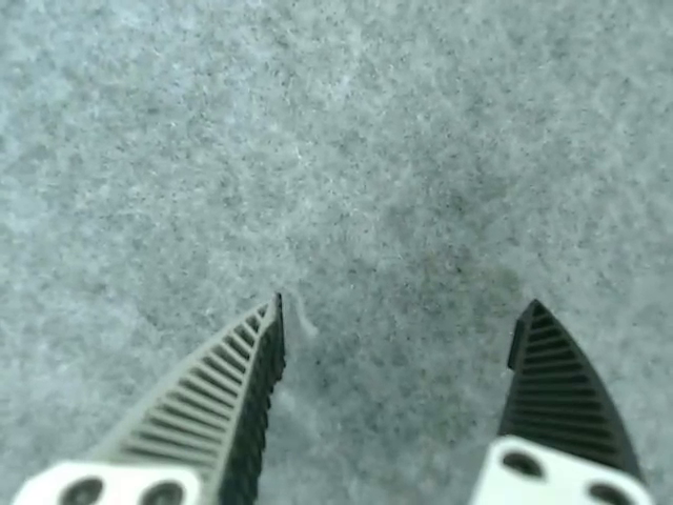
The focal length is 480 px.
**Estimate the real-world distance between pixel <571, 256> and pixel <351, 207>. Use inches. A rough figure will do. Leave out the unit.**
3

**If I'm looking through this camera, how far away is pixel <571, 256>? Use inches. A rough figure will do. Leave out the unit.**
6

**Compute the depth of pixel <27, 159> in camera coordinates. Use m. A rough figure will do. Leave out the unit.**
0.12

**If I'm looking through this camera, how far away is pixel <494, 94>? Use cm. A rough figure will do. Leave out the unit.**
15

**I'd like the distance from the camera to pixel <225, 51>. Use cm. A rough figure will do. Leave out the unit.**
13

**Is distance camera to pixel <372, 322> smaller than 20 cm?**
yes

